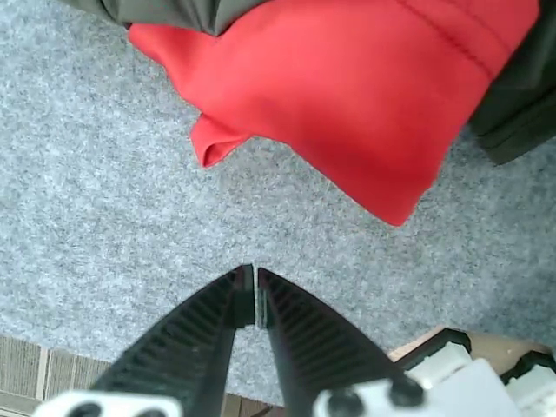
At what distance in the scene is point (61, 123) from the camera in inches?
7.79

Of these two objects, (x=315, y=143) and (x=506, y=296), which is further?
(x=506, y=296)

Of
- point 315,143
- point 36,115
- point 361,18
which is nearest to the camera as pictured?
point 361,18

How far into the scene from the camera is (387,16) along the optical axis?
0.107 meters

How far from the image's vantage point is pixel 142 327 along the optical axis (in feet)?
0.779

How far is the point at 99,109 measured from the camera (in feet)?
0.639

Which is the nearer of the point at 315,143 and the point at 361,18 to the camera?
the point at 361,18

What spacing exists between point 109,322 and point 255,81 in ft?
0.589

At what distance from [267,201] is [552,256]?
0.511 feet

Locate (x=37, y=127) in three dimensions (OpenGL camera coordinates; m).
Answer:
(-0.121, 0.042, -0.199)

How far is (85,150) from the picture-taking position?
202 millimetres

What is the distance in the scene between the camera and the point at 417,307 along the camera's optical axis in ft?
0.728

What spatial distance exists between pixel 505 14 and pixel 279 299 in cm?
9.6

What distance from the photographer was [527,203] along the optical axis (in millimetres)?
201

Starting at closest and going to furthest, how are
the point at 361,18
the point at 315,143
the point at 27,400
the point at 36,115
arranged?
the point at 361,18
the point at 315,143
the point at 36,115
the point at 27,400

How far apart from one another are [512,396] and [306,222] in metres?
0.162

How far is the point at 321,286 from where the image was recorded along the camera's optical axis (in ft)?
0.731

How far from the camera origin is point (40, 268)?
8.90 inches

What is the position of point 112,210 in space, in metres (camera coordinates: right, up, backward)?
(-0.089, 0.000, -0.213)

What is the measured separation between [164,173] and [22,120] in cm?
7.5

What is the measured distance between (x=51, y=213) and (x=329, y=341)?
18.3 centimetres

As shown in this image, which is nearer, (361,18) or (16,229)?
(361,18)

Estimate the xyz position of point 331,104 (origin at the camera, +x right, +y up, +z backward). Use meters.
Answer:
(0.017, 0.032, -0.121)
